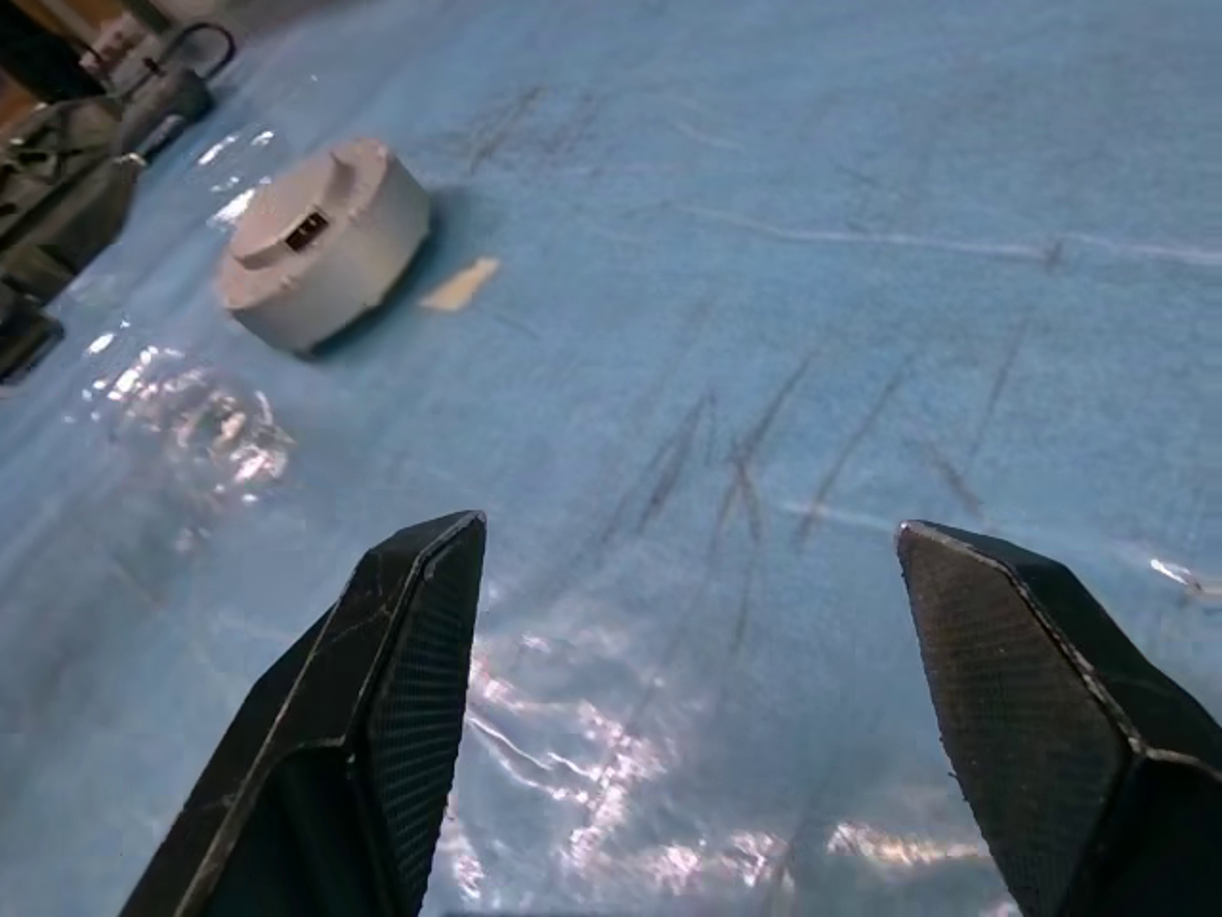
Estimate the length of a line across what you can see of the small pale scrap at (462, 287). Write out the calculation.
Physical size ≈ 2.9 cm
Edge pixels: (433, 308), (499, 262)
Size in the image = √((499 - 433)² + (308 - 262)²) = 80 px
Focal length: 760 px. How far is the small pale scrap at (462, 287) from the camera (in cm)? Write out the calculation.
Depth = focal length · physical size / size in the image = 760 · 2.9 / 80 = 27.6 cm
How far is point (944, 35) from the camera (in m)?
0.213
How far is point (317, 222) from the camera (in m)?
0.269
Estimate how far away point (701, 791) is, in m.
0.135
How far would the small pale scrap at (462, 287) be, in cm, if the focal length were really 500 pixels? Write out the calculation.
Depth = focal length · physical size / size in the image = 500 · 2.9 / 80 = 18.1 cm
